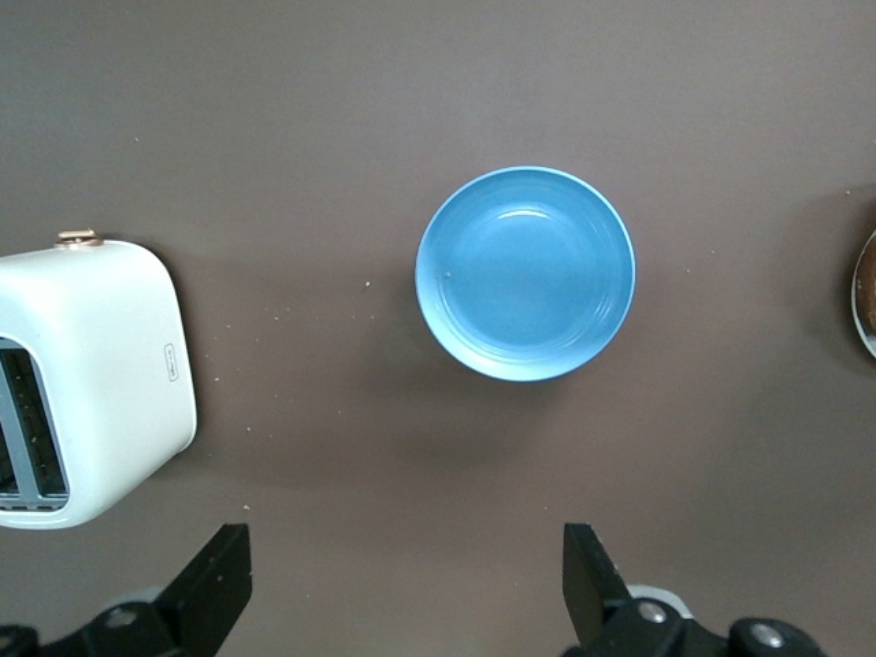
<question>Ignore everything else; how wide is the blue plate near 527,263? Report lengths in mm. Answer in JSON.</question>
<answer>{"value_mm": 196}</answer>
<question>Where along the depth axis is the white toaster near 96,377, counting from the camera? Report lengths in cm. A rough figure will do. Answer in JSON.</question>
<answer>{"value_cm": 42}</answer>
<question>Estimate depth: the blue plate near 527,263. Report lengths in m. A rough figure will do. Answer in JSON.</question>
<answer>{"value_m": 0.50}</answer>
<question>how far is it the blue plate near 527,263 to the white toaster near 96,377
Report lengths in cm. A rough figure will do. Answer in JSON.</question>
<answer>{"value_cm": 38}</answer>
